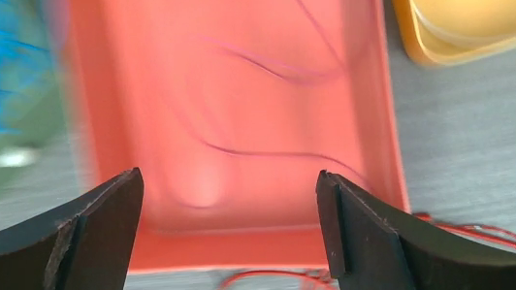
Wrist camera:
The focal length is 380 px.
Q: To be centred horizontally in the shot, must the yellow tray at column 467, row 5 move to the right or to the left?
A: left
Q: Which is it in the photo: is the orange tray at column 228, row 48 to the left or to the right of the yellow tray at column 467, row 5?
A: left
